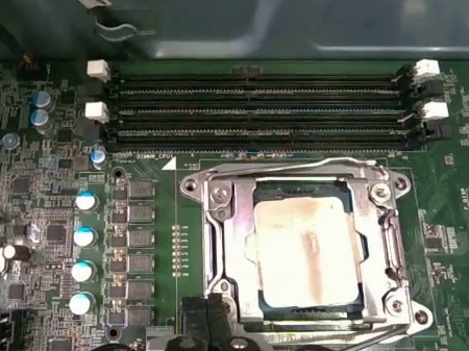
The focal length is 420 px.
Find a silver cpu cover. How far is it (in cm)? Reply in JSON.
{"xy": [295, 260], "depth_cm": 16.6}
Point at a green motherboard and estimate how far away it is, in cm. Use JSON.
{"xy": [457, 210], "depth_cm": 18.2}
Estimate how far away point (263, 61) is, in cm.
20.0
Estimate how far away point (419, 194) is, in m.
0.184
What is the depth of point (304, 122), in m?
0.190
